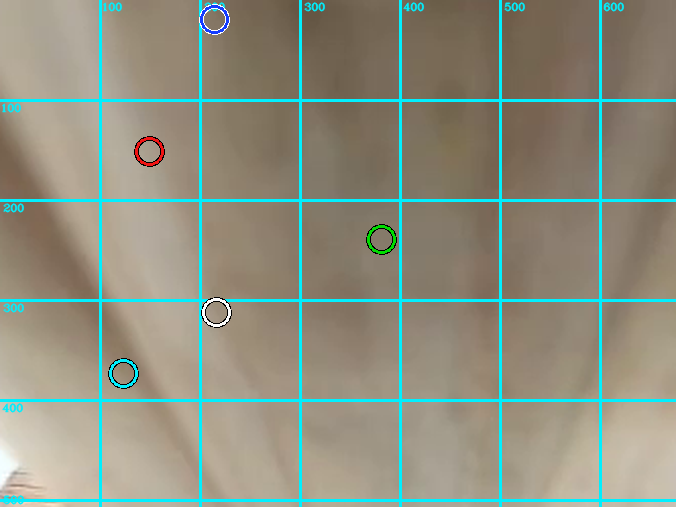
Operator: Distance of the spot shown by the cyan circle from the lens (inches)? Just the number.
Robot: 1.8
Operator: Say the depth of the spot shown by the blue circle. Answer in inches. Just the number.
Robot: 1.4
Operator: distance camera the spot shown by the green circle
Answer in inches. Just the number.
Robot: 1.5
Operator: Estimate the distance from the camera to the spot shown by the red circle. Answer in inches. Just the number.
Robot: 1.5
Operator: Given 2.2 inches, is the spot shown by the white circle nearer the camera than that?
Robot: Yes
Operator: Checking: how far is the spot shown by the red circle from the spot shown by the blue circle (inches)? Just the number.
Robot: 0.3
